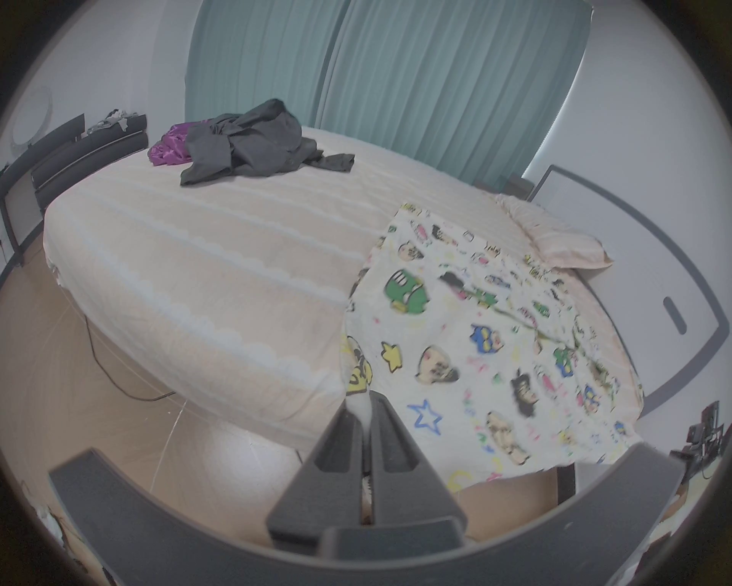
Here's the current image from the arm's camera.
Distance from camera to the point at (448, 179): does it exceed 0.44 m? Yes.
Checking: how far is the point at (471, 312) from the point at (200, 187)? Approximately 0.470 m.
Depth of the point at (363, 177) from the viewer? Approximately 0.475 m.
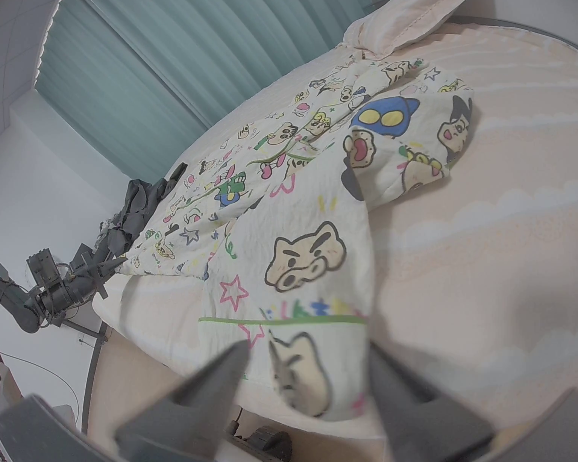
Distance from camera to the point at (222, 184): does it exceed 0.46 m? No.
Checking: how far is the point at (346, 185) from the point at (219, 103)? Approximately 1.875 m.
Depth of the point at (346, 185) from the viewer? Approximately 0.102 m.
